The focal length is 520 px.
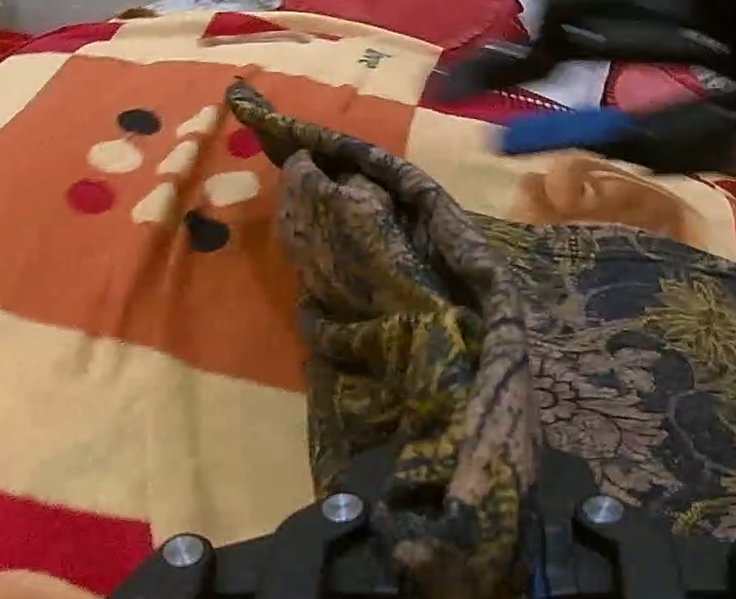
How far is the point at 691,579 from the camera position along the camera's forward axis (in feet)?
0.199

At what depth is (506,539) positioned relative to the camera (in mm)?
79

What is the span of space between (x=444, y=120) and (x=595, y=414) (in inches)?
10.02

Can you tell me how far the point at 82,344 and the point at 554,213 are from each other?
30.1cm

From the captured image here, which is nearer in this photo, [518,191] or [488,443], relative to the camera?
[488,443]

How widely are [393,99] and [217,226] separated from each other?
0.628 ft

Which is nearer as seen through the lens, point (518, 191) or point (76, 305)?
point (76, 305)

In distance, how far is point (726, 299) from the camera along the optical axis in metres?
0.303

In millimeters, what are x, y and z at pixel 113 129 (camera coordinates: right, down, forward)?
(-179, -111, 314)

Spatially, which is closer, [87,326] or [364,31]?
[87,326]

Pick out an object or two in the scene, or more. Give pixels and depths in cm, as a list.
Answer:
- bunched cloth (486,374): 10.4 cm
- blanket (61,289): 22.6 cm

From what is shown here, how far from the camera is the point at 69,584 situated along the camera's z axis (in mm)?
139

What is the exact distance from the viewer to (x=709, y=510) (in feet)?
0.638

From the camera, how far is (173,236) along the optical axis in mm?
271

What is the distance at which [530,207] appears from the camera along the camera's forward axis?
34.1 cm

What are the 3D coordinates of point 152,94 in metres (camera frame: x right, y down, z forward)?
(-0.168, -0.149, 0.348)

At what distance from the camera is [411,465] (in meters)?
0.093

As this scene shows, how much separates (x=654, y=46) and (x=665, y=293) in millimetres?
215
